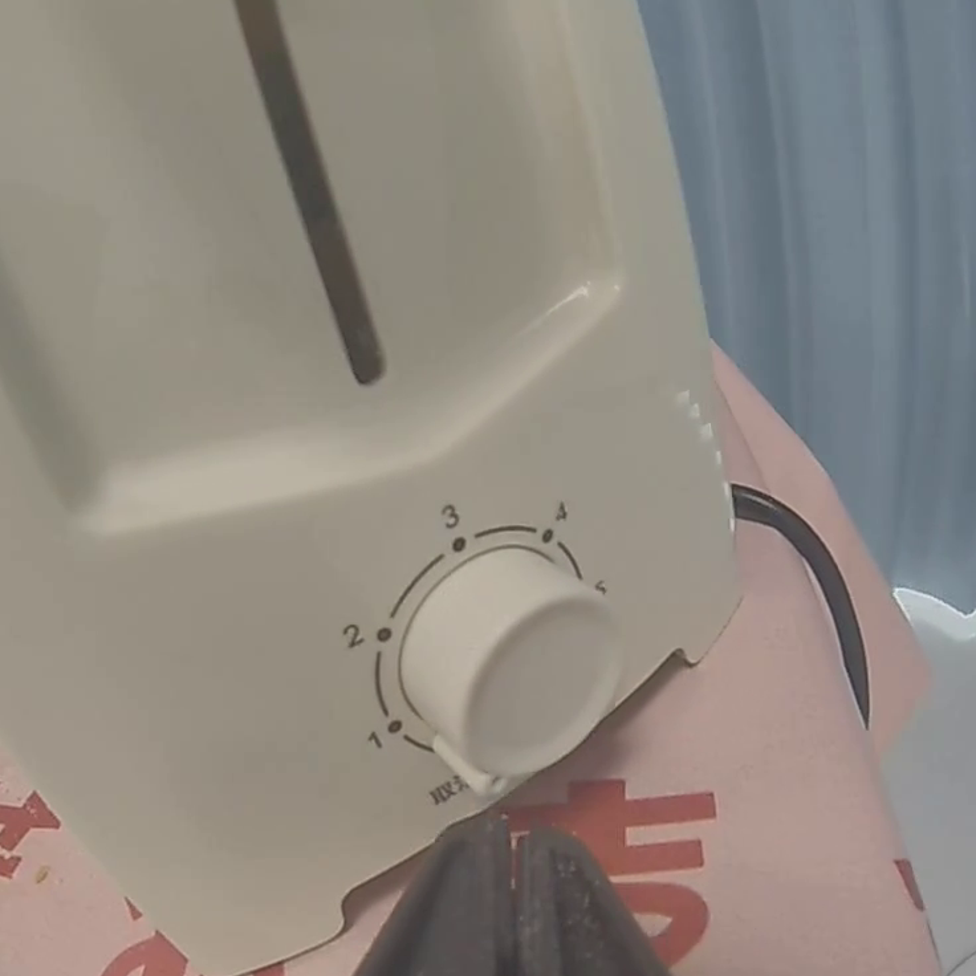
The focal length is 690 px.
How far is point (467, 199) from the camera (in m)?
0.083
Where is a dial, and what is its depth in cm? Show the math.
Pixel: (503, 666)
Opposite edges: (423, 720), (602, 601)
Span in pixels = √((602 - 423)² + (720 - 601)²) = 215 px
Actual span ≈ 2.7 cm
Depth = focal length · actual span / span in pixels = 690 · 2.7 / 215 = 8.7 cm
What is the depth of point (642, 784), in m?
0.113
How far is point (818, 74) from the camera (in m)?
0.695
